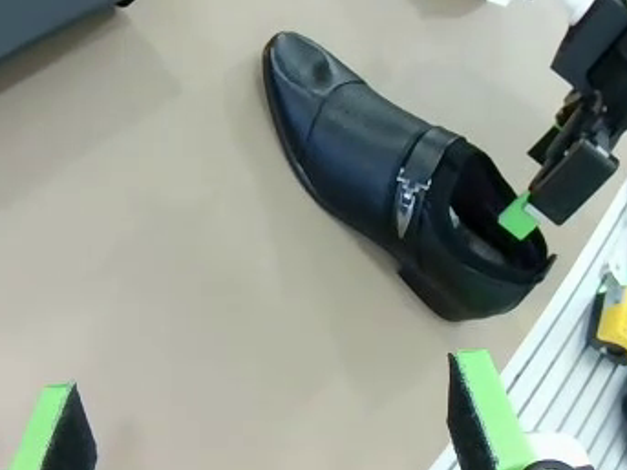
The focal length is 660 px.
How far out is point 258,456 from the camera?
1.396 feet

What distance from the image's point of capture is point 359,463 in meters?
0.457

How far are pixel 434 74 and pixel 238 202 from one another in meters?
0.252

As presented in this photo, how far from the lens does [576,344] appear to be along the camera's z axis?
797mm

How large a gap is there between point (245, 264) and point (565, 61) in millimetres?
254

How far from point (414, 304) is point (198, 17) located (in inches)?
11.24

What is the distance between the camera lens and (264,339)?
0.452 m

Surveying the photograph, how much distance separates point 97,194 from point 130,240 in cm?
3.8

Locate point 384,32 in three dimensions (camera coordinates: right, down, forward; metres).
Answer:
(0.068, -0.188, 0.596)

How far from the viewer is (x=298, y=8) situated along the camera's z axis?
55.5cm

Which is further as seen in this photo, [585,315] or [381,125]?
[585,315]

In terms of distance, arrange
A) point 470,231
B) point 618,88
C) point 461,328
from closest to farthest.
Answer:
point 618,88, point 470,231, point 461,328

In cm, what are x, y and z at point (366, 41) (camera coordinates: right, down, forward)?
(5.0, -17.4, 58.1)

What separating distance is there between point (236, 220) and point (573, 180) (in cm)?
23.0

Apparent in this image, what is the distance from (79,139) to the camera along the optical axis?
0.429 meters

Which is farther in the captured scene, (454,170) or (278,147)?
(278,147)

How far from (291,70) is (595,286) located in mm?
556

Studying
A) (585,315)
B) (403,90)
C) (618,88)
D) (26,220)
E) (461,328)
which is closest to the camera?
(618,88)

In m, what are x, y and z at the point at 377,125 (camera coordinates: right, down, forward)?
(0.047, -0.079, 0.475)

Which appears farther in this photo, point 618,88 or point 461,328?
point 461,328

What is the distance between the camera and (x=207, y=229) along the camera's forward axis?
1.496 ft

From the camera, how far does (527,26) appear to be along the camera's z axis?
0.708 meters

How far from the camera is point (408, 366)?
0.501m
